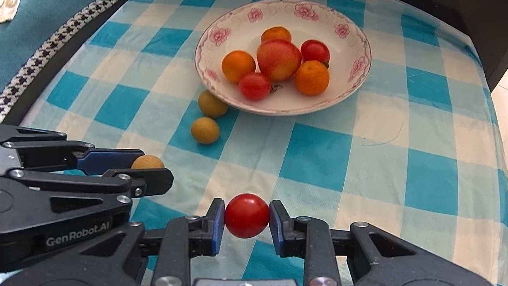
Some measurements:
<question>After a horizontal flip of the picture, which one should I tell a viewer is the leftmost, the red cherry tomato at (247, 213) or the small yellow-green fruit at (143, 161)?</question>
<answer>the red cherry tomato</answer>
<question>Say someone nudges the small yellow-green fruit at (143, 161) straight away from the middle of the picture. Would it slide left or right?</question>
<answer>left</answer>
